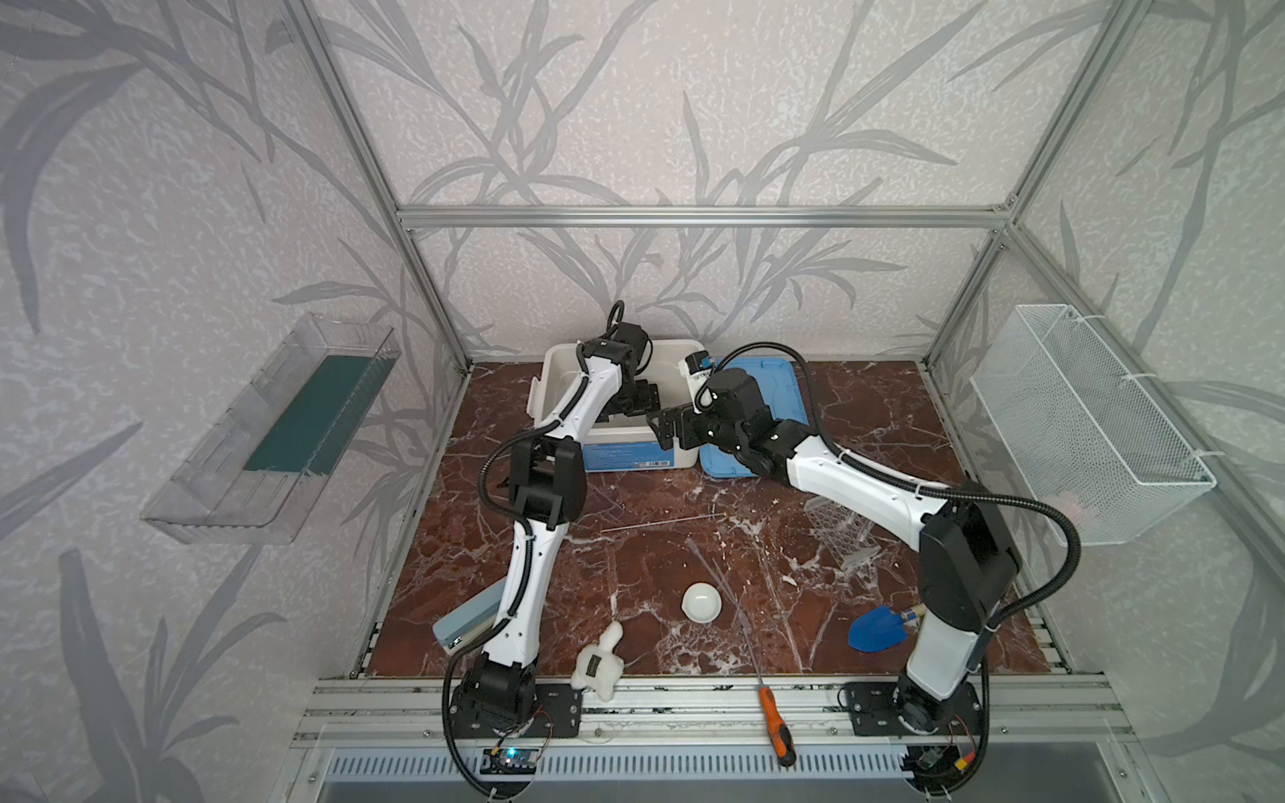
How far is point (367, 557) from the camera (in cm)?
90.8
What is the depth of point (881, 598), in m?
0.864
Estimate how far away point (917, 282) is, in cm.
111.7
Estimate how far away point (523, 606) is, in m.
0.660
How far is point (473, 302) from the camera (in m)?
1.145
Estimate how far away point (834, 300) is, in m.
1.155
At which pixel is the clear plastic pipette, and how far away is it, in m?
(689, 542), 0.931 m
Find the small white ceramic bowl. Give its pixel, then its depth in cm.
(701, 603), 84.7 cm
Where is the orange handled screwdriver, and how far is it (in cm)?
(784, 745), 70.2 cm
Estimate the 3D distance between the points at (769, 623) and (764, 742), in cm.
16.9
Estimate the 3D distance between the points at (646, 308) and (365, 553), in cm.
75.8
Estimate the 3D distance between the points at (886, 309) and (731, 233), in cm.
43.6
